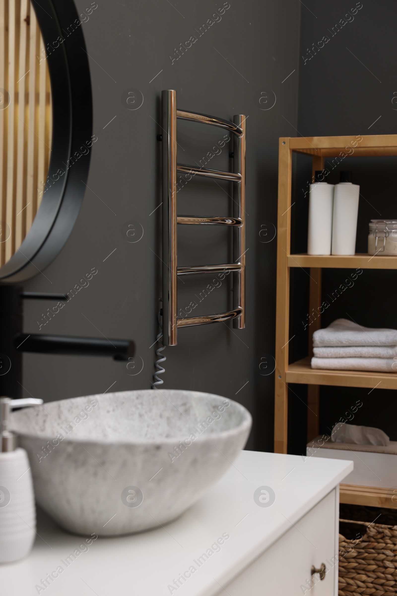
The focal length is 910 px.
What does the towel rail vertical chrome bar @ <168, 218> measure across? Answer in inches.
1.0
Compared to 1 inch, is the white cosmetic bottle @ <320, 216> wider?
yep
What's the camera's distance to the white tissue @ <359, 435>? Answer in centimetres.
248.2
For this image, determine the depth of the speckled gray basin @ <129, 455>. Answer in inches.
50.8
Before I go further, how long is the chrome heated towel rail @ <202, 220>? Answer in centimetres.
49.7
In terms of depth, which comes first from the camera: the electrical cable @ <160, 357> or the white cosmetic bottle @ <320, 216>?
electrical cable
